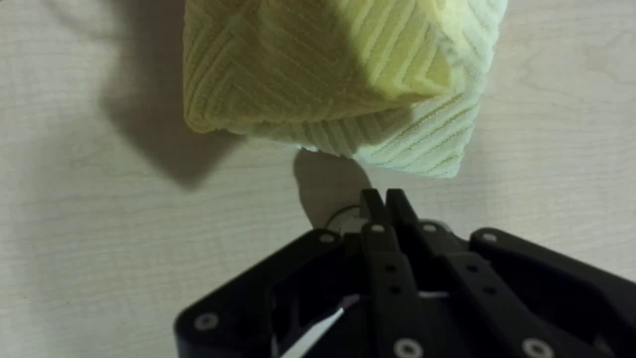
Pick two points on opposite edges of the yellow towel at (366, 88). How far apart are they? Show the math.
True size ≈ 17.5 cm
Opposite edges: (184, 88), (483, 88)
Size in pixels = 483 - 184 = 299 px
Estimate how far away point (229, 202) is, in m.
0.246
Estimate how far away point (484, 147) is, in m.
0.248
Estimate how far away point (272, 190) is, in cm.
24.6
